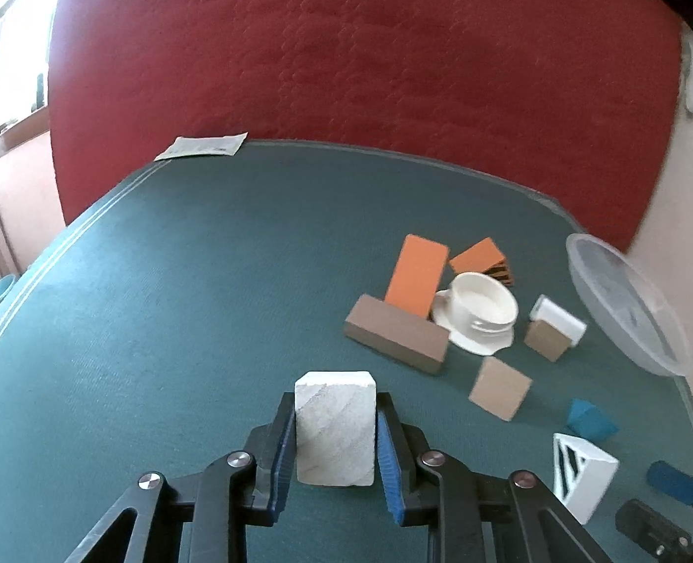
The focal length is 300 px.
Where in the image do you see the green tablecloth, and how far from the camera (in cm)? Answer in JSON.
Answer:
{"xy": [190, 296], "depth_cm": 17.5}

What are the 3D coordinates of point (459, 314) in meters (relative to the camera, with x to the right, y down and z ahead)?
(0.069, 0.019, 0.175)

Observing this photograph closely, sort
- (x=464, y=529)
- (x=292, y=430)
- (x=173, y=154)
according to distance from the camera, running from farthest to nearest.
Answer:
(x=173, y=154) → (x=292, y=430) → (x=464, y=529)

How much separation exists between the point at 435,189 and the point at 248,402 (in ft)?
1.157

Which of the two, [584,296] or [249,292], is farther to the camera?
[584,296]

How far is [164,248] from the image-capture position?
0.211 m

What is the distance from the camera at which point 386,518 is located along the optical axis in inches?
3.69

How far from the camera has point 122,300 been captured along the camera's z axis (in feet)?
0.534

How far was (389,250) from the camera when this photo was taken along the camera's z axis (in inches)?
9.64

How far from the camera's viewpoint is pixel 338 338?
0.165m

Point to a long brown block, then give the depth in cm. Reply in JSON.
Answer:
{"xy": [397, 333], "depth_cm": 15.6}

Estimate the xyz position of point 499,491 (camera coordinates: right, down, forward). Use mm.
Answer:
(40, 52, 57)

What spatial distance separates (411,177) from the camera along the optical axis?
0.410 metres

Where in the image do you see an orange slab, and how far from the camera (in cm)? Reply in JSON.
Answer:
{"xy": [417, 276], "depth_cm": 18.3}

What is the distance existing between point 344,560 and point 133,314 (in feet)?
0.579

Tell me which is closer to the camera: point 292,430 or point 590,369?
point 292,430

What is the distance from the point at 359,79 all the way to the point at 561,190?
53.0cm

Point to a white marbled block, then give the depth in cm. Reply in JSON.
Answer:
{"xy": [335, 434], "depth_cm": 9.1}

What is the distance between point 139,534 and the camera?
0.034m

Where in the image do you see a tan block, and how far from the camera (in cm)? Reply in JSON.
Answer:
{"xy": [501, 387], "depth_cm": 14.0}

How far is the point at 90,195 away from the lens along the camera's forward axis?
0.524m

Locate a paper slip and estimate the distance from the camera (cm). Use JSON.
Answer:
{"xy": [202, 146], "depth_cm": 43.0}

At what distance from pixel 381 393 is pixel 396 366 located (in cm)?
5.0
